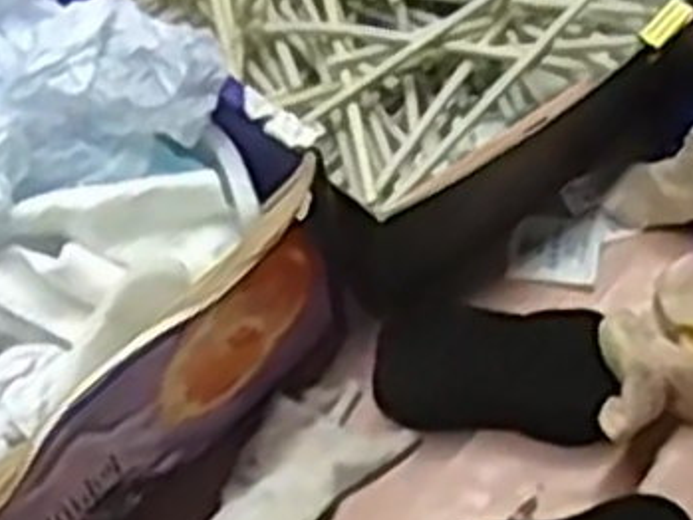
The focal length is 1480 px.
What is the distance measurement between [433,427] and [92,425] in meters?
0.186

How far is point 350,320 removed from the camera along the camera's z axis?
78.6cm

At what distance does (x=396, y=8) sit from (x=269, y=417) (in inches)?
9.35

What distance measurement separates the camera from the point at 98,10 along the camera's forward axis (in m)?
0.675

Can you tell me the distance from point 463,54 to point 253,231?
0.677 ft

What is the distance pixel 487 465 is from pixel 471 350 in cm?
5.8

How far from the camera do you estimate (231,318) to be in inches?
26.92

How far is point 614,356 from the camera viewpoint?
2.311 feet

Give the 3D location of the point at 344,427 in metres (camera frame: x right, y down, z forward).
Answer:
(-0.001, 0.085, 0.749)

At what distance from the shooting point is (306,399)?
0.748 metres

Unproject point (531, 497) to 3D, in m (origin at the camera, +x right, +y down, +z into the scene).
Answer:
(0.091, 0.117, 0.722)

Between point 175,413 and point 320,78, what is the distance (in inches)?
8.92

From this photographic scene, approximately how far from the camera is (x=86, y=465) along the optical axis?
652mm

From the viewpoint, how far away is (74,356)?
0.660 meters

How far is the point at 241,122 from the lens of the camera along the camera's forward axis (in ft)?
2.232

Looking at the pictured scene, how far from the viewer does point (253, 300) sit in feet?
2.249

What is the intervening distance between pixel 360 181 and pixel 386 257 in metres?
0.091

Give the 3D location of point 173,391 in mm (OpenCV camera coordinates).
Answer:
(-77, 59, 673)
